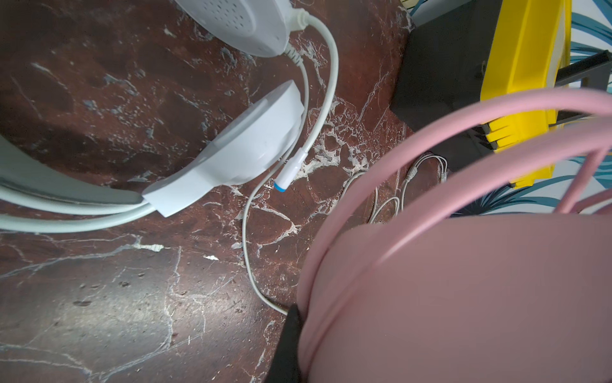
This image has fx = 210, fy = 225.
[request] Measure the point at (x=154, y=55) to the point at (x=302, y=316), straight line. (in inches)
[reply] 8.1 in
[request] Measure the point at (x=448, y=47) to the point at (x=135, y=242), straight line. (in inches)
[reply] 17.1 in
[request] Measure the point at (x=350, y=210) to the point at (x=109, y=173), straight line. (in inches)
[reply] 7.4 in
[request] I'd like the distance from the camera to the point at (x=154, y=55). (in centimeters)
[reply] 16.9 cm
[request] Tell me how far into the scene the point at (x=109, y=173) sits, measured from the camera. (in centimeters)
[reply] 16.3 cm
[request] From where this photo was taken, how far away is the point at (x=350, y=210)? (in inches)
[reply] 2.8 in
